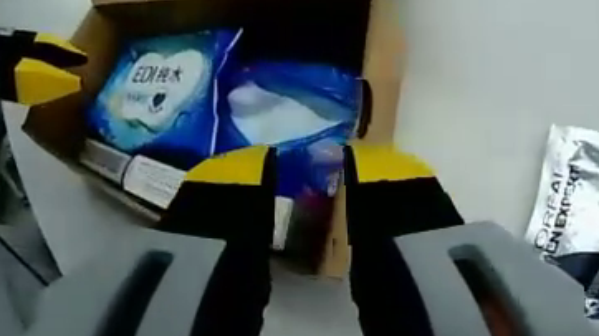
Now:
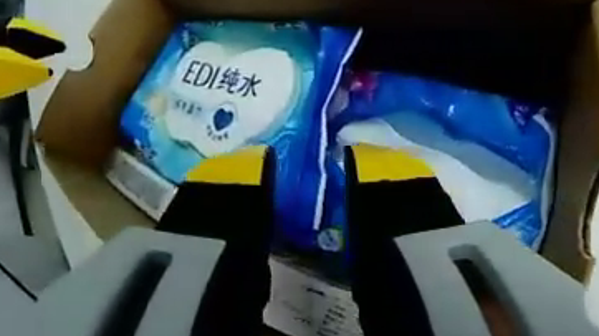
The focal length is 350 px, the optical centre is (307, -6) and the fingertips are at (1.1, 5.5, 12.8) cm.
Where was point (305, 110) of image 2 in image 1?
[208, 84]
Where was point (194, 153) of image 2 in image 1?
[143, 128]
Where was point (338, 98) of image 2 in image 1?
[227, 73]
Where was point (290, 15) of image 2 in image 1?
[201, 26]
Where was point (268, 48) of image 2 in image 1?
[188, 50]
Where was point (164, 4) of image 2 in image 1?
[117, 27]
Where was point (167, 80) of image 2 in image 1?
[122, 83]
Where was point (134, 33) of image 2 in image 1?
[96, 50]
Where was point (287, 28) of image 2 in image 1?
[199, 35]
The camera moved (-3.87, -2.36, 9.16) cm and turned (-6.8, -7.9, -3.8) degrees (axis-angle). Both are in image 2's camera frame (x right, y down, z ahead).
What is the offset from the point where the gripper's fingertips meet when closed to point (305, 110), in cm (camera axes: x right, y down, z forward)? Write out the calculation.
Same point in image 1: (208, 84)
Lens distortion: small
Corrected for the turn = (208, 84) rotated by (6.8, 7.9, 3.8) degrees = (256, 34)
Parallax in y = 34 − 110 = -76 px
Pixels from centre = 34 − (-6) = 40 px
Depth = (focal length × move down − pixels from centre × move ahead) / parallax = (350 × (-2.36) − 40 × 9.16) / (-76) = (-826 − 366.4) / (-76) = -1192.4 / (-76) = 15.7 cm
Right of the camera ≈ -0.1 cm
Down from the camera ≈ 5.4 cm
From the fingertips = (right, down, depth) − fingertips = (-0.1, 5.4, 15.7) − (1.1, 5.5, 12.8) = (-1.2, -0.1, 2.9) cm
Would the fingertips close on that exact spot? no
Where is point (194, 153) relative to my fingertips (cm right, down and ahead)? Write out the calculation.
Same point in image 1: (143, 128)
Lens distortion: large, but it has little effect on this depth
Corrected for the turn = (143, 128) rotated by (6.8, 7.9, 3.8) degrees = (197, 68)
Parallax in y = 68 − 153 = -85 px
Pixels from centre = 68 − (-6) = 74 px
Depth = (focal length × move down − pixels from centre × move ahead) / parallax = (350 × (-2.36) − 74 × 9.16) / (-85) = (-826 − 677.84) / (-85) = -1503.84 / (-85) = 17.7 cm
Right of the camera ≈ -6.4 cm
Down from the camera ≈ 9.1 cm
From the fingertips = (right, down, depth) − fingertips = (-6.4, 9.1, 17.7) − (1.1, 5.5, 12.8) = (-7.5, 3.6, 4.9) cm
Would the fingertips close on that exact spot? no
